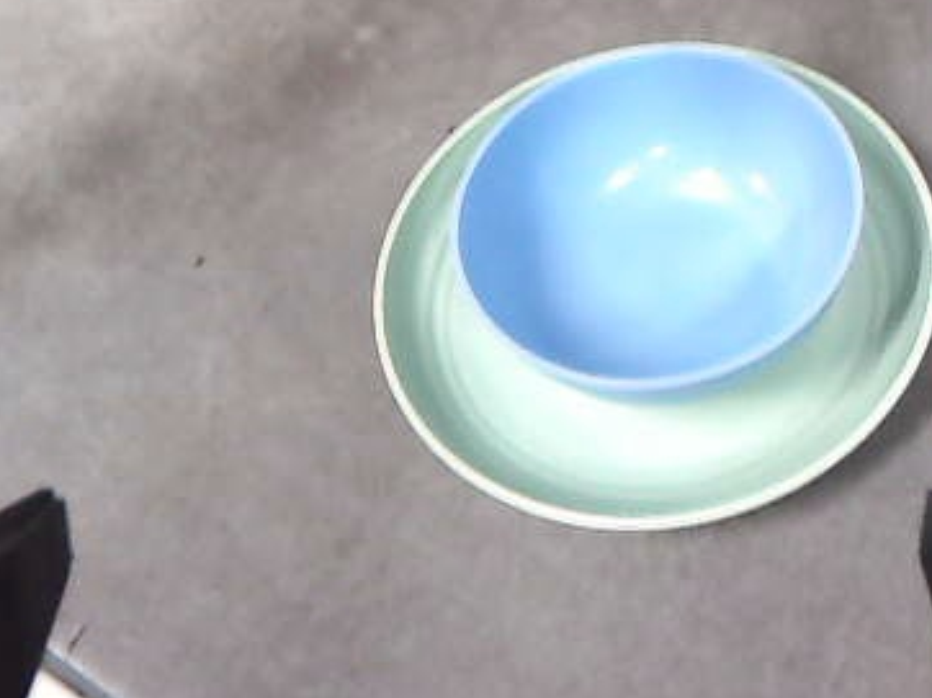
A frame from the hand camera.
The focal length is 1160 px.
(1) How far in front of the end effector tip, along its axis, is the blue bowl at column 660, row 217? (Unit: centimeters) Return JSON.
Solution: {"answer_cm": 31.4}
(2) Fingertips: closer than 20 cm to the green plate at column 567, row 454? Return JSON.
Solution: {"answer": false}
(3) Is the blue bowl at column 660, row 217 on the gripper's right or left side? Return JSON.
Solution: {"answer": "right"}
